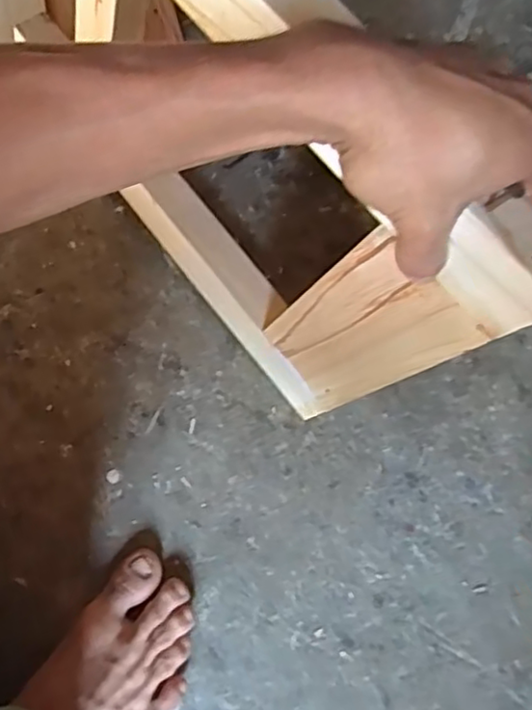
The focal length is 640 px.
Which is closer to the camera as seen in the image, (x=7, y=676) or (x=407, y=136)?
(x=407, y=136)

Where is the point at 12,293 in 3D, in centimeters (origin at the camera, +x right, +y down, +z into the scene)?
(-23.3, -5.6, 55.2)

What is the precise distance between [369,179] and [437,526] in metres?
0.385

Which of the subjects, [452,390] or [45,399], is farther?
[452,390]

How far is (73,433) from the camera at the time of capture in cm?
53.2

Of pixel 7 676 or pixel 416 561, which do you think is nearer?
pixel 7 676

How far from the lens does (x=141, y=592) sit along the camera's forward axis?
1.606 ft

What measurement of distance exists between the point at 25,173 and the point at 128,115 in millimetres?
48

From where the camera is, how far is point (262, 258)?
0.617m

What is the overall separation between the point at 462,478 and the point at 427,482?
0.032 metres

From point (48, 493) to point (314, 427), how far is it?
0.234 meters

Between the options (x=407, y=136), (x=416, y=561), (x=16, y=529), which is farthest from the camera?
(x=416, y=561)

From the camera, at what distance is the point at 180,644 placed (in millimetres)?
491

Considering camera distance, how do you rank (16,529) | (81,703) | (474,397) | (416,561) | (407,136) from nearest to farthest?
(407,136), (81,703), (16,529), (416,561), (474,397)

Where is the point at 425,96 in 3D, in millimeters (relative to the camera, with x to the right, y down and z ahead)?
(59, -100, 258)

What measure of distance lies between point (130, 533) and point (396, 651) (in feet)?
0.737

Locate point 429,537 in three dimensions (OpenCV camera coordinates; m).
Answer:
(0.127, 0.148, 0.582)

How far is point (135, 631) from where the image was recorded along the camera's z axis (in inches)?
18.73

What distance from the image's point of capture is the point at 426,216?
0.298m

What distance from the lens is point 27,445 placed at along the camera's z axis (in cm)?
52.0

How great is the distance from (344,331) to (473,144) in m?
0.188

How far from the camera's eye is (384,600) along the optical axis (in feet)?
1.830

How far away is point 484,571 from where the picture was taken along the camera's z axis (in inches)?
23.07
